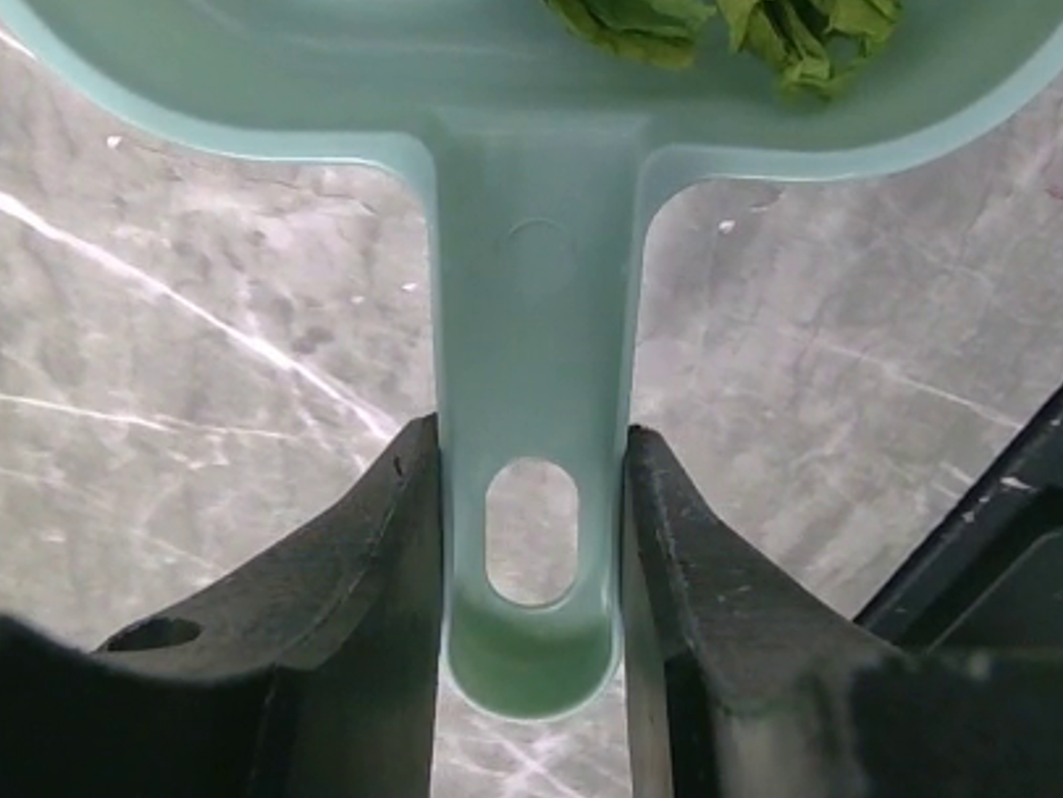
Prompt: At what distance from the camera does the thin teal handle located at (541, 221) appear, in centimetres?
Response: The depth is 12.7 cm.

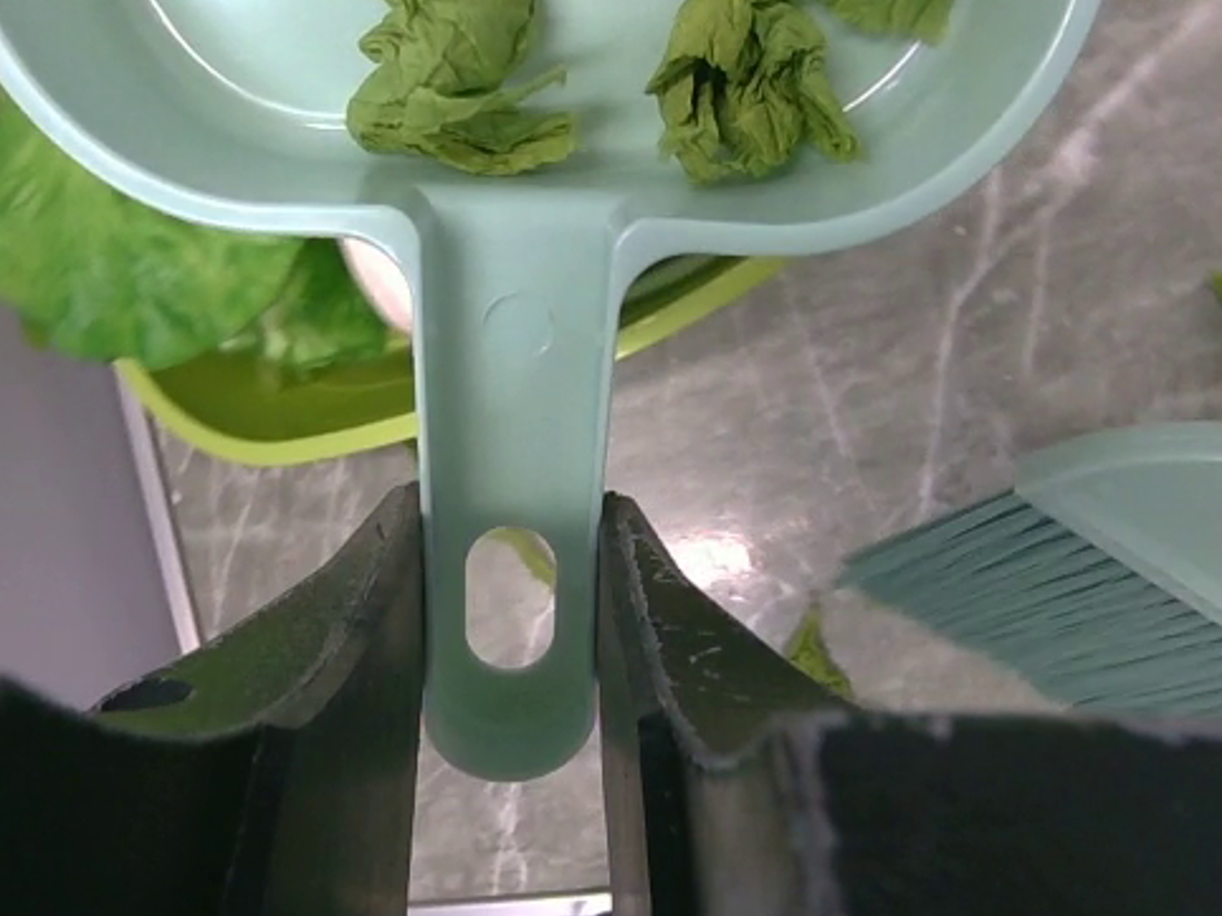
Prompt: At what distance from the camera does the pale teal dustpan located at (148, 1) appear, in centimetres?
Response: The depth is 14.3 cm.

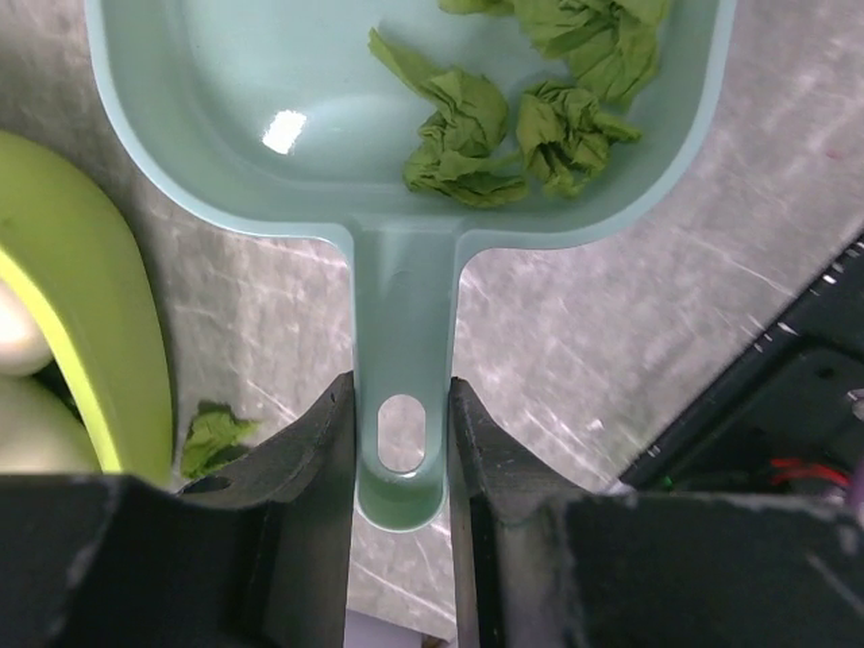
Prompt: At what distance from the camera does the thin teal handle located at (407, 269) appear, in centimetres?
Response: The depth is 12.6 cm.

